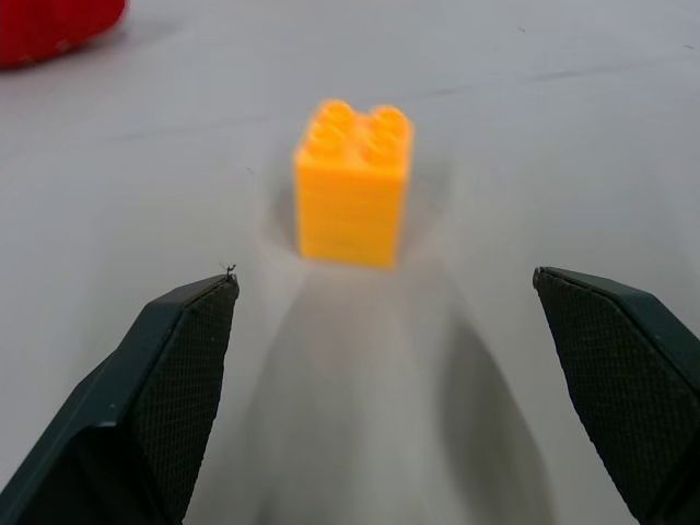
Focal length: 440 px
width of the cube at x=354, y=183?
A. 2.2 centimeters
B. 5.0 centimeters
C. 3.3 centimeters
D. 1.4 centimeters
C.
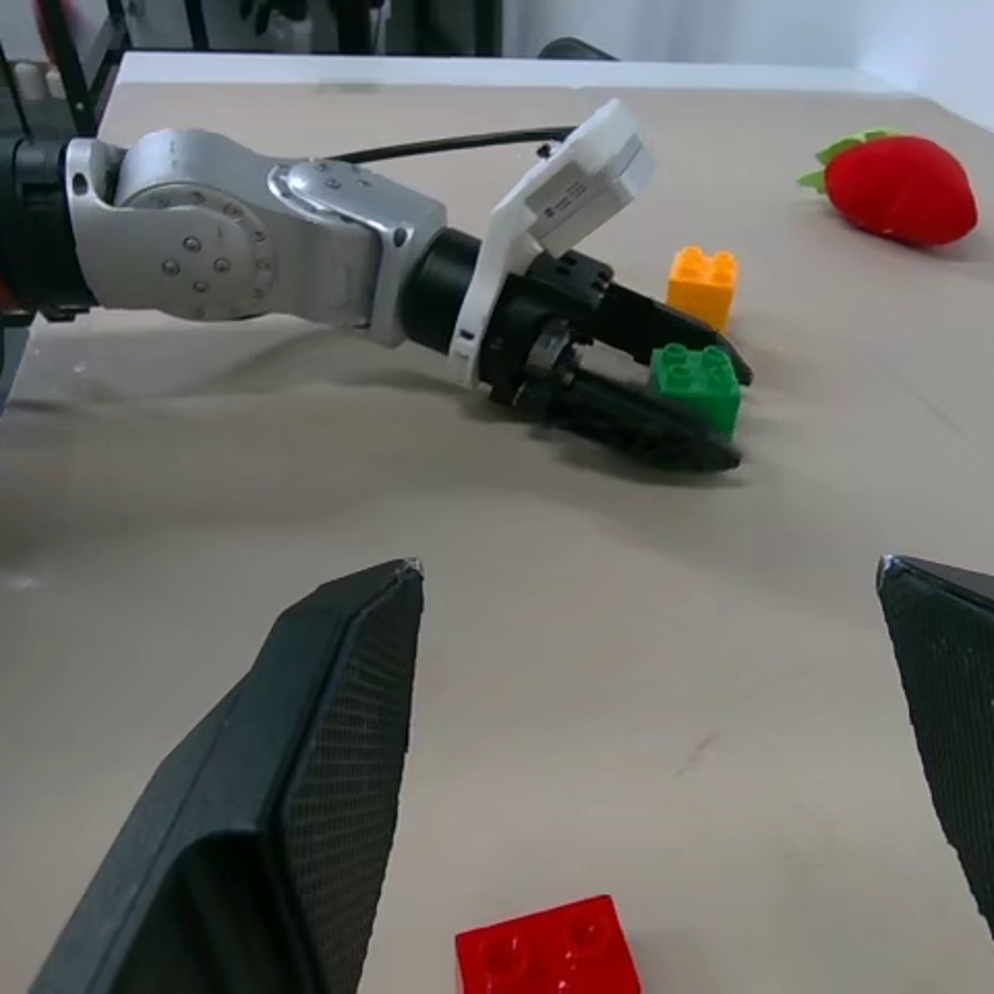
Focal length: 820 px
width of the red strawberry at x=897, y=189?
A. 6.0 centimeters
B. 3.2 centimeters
A.
